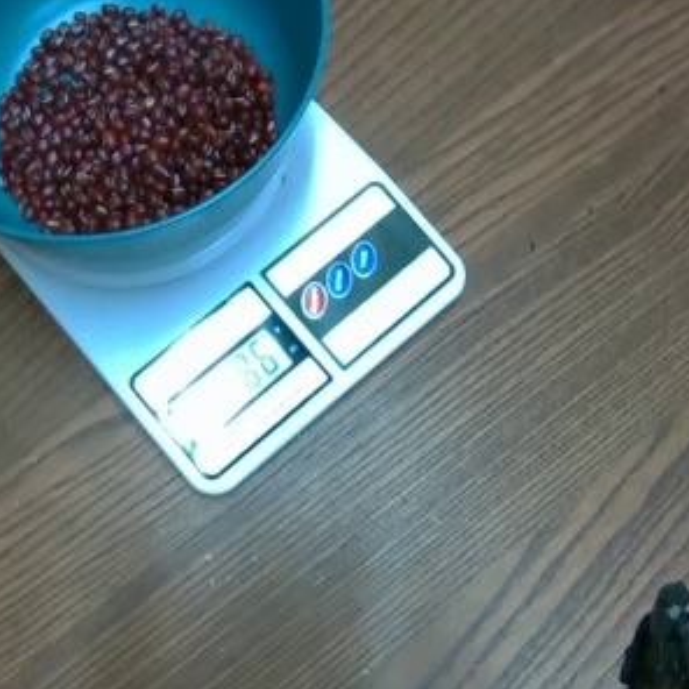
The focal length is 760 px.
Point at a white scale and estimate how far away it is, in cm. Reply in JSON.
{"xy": [229, 334], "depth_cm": 32.5}
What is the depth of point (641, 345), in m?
0.34
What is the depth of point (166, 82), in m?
0.32
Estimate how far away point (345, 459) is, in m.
0.33
